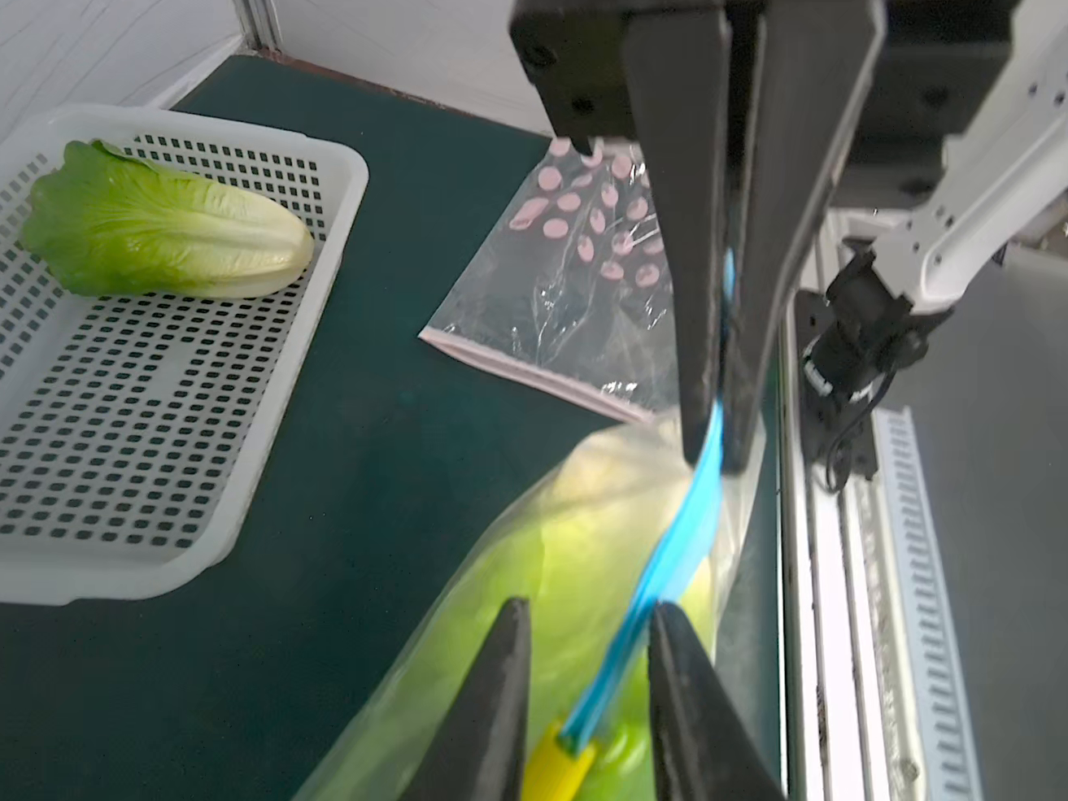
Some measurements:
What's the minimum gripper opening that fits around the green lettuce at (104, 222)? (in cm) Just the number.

9.3

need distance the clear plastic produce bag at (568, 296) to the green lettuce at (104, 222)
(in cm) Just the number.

36.9

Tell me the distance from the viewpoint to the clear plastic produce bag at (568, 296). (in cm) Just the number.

55.2

